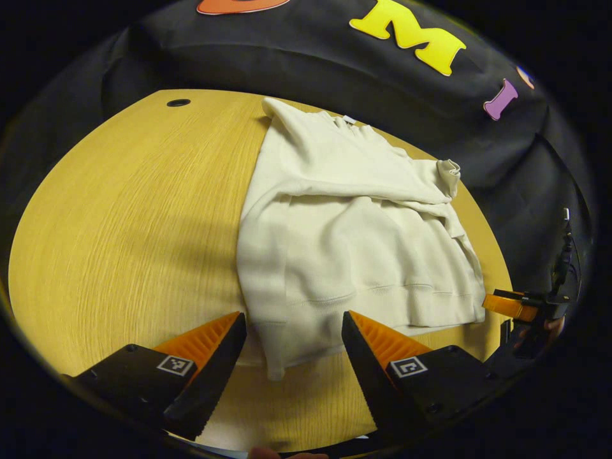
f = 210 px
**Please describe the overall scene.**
A cream-coloured garment lies partly folded on a table with a wood-grain surface, and black and orange gripper fingers extend into view from the bottom. Behind the table is a dark fabric backdrop decorated with colourful cut-out letters. The view is rounded and distorted, as though taken through a wide-angle lens.

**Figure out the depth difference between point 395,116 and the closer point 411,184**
174 millimetres farther.

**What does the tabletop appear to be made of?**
The tabletop appears to be made of light-coloured wood or a wood-grain laminate.

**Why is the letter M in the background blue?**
The letter M in the background is not blue; it is yellow.

